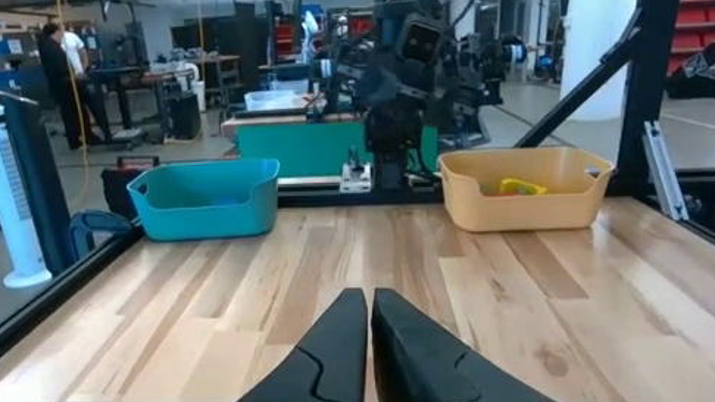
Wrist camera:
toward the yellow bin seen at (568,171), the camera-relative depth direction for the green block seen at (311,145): closer
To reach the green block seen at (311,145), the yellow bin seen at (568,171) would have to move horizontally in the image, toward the left.
